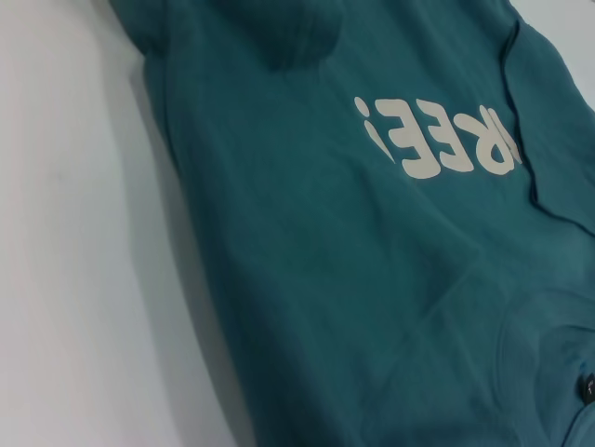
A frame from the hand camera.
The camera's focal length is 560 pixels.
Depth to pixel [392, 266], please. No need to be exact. 26 cm or so.
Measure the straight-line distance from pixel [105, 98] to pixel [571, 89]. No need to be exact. Roughly 42 cm.
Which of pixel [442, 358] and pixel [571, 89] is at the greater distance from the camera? Pixel [571, 89], by depth.
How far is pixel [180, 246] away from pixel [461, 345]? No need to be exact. approx 15 cm
